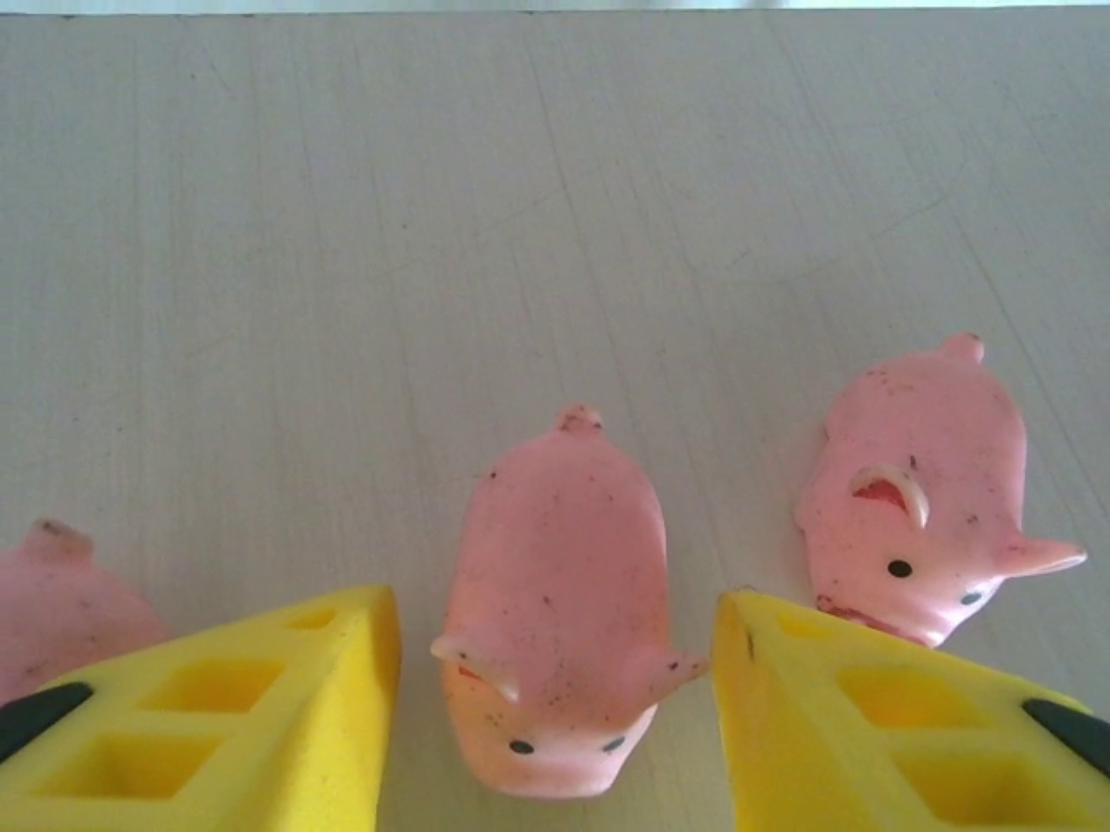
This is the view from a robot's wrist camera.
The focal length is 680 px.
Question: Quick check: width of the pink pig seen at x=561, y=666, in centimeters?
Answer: ~3.1 centimeters

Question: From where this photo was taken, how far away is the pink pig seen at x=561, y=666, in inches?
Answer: ~3.1 inches

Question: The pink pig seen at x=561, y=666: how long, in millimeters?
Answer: ~48 millimeters

